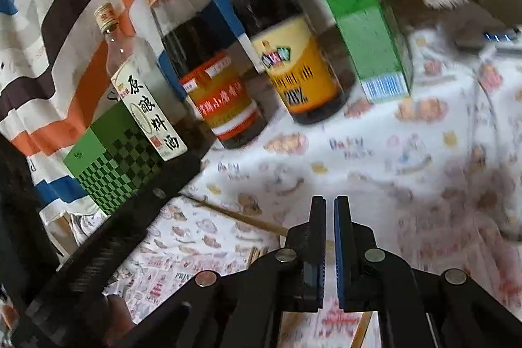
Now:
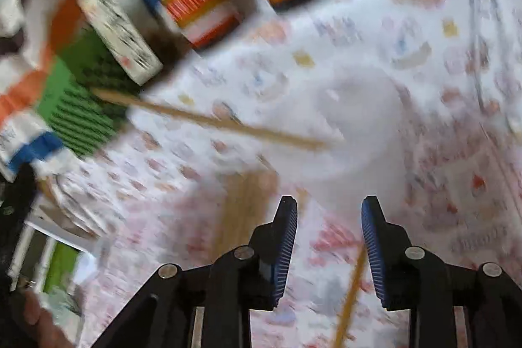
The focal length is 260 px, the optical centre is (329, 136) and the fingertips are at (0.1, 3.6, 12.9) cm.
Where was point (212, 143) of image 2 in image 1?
[235, 223]
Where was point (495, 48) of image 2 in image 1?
[492, 150]
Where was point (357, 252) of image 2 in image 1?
[356, 328]
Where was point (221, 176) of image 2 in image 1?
[241, 248]
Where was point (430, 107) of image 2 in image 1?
[431, 205]
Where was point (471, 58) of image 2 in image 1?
[468, 163]
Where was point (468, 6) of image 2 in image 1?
[467, 117]
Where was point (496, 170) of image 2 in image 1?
[482, 264]
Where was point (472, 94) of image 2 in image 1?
[469, 193]
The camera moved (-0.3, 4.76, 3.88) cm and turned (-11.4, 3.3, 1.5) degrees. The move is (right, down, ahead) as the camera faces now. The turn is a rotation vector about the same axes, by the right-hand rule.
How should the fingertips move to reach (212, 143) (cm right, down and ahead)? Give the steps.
In image 1: (235, 223)
Lens distortion: too large to triangulate
Depth by eye: about 28.9 cm
Right of the camera: about -14.0 cm
Down from the camera: about 0.8 cm
From the fingertips = (right, down, depth) - fingertips = (-14.0, 0.8, 28.9) - (0.1, 3.6, 12.9) = (-14.1, -2.8, 16.0) cm
Would the fingertips close on that exact spot? no
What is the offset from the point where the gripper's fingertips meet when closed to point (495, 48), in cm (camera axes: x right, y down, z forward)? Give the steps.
In image 1: (492, 150)
Lens distortion: too large to triangulate
Depth by eye: about 20.0 cm
Right of the camera: about 15.7 cm
Down from the camera: about -8.4 cm
From the fingertips = (right, down, depth) - fingertips = (15.7, -8.4, 20.0) - (0.1, 3.6, 12.9) = (15.6, -12.0, 7.1) cm
Would the fingertips close on that exact spot? no
